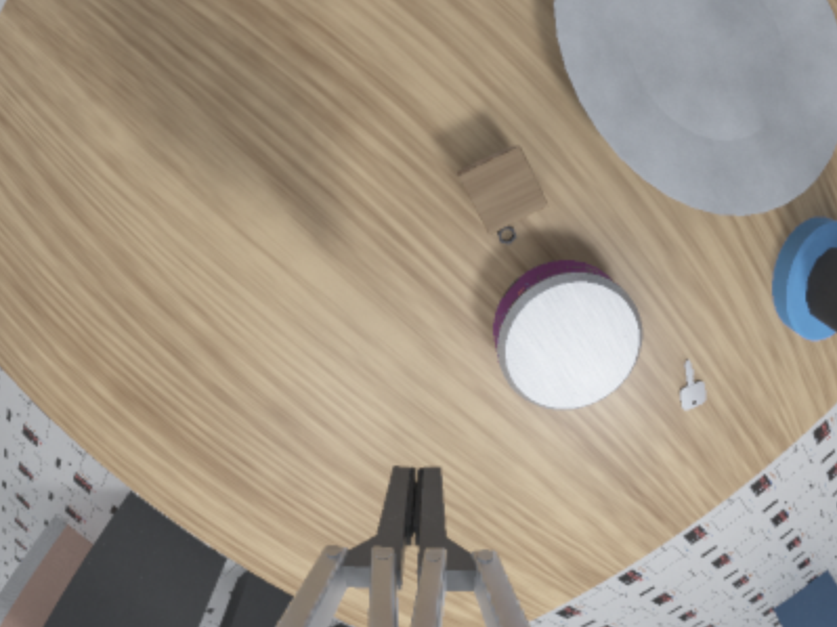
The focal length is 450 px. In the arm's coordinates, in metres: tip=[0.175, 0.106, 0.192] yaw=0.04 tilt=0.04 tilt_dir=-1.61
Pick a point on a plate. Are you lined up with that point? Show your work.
Plate: pixel (701, 49)
Spot straight below the gripper: (429, 343)
Error right in the picture: about 0.155 m
Error up in the picture: about 0.194 m
Picture right, in the arm's axes = (cos(yaw), sin(yaw)) = (cos(0.04), sin(0.04)) = (0.999, 0.040)
Picture up, in the arm's axes = (-sin(yaw), cos(yaw)) = (-0.040, 0.999)
Move = error right * picture right + error up * picture up = 0.155 * (0.999, 0.040) + 0.194 * (-0.040, 0.999) = (0.147, 0.200) m
Target = tip + move = (0.175, 0.106) + (0.147, 0.200) = (0.322, 0.306) m
Distance to move = sqrt(0.147^2 + 0.200^2) = 0.248 m
Lined up (within 0.02 m)? 0.248 >= 0.02, so no
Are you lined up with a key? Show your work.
Key: pixel (691, 391)
Spot straight below the gripper: (429, 343)
Error right in the picture: about 0.186 m
Error up in the picture: about -0.031 m
Picture right, in the arm's axes = (cos(yaw), sin(yaw)) = (cos(0.04), sin(0.04)) = (0.999, 0.040)
Picture up, in the arm's axes = (-sin(yaw), cos(yaw)) = (-0.040, 0.999)
Move = error right * picture right + error up * picture up = 0.186 * (0.999, 0.040) + (-0.031) * (-0.040, 0.999) = (0.187, -0.024) m
Target = tip + move = (0.175, 0.106) + (0.187, -0.024) = (0.362, 0.082) m
Distance to move = sqrt(0.187^2 + (-0.024)^2) = 0.189 m
Lined up (within 0.02 m)? 0.189 >= 0.02, so no
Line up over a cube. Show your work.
Cube: pixel (502, 187)
Spot straight below the gripper: (429, 343)
Error right in the picture: about 0.036 m
Error up in the picture: about 0.099 m
Picture right, in the arm's axes = (cos(yaw), sin(yaw)) = (cos(0.04), sin(0.04)) = (0.999, 0.040)
Picture up, in the arm's axes = (-sin(yaw), cos(yaw)) = (-0.040, 0.999)
Move = error right * picture right + error up * picture up = 0.036 * (0.999, 0.040) + 0.099 * (-0.040, 0.999) = (0.032, 0.100) m
Target = tip + move = (0.175, 0.106) + (0.032, 0.100) = (0.207, 0.206) m
Distance to move = sqrt(0.032^2 + 0.100^2) = 0.105 m
Lined up to begin with (within 0.02 m)? 0.105 >= 0.02, so no
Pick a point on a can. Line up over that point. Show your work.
Can: pixel (567, 334)
Spot straight below the gripper: (429, 343)
Error right in the picture: about 0.076 m
Error up in the picture: about 0.023 m
Picture right, in the arm's axes = (cos(yaw), sin(yaw)) = (cos(0.04), sin(0.04)) = (0.999, 0.040)
Picture up, in the arm's axes = (-sin(yaw), cos(yaw)) = (-0.040, 0.999)
Move = error right * picture right + error up * picture up = 0.076 * (0.999, 0.040) + 0.023 * (-0.040, 0.999) = (0.075, 0.026) m
Target = tip + move = (0.175, 0.106) + (0.075, 0.026) = (0.250, 0.132) m
Distance to move = sqrt(0.075^2 + 0.026^2) = 0.079 m
Lined up to begin with (within 0.02 m)? 0.079 >= 0.02, so no
